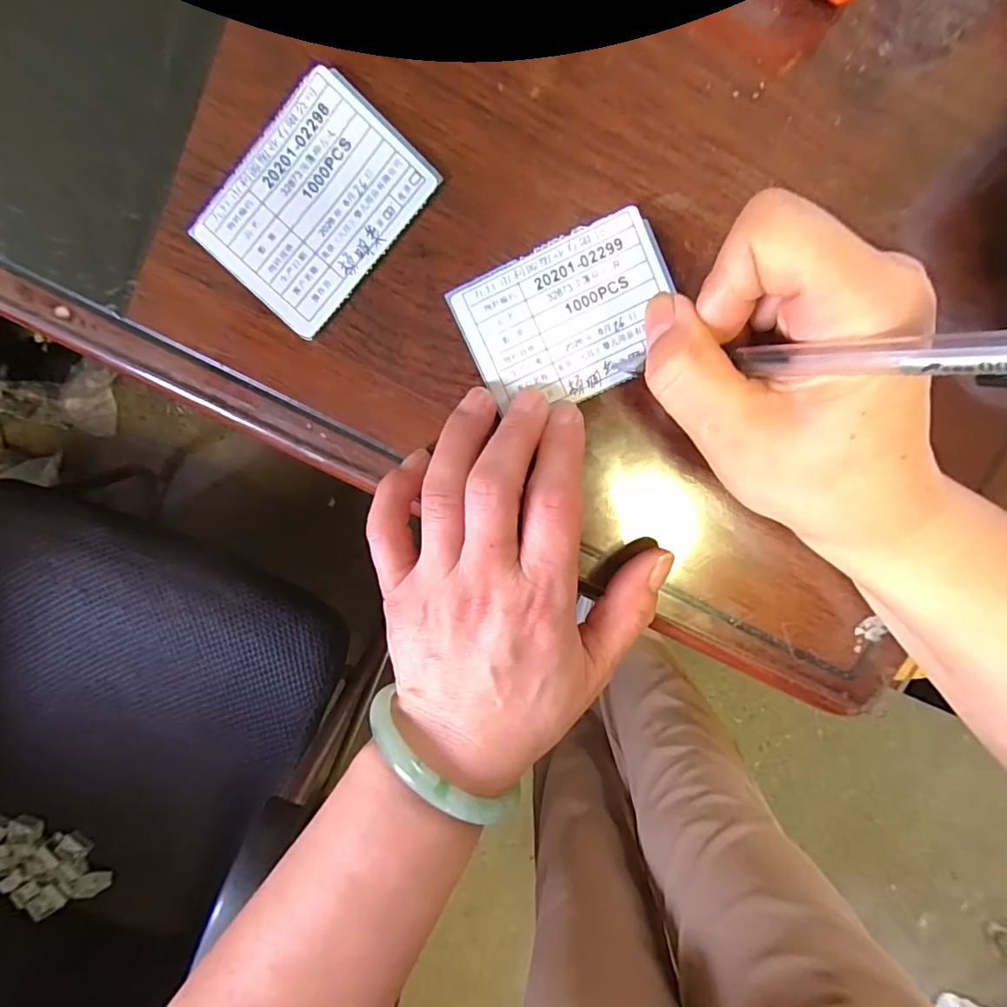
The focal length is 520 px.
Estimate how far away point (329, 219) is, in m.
0.205
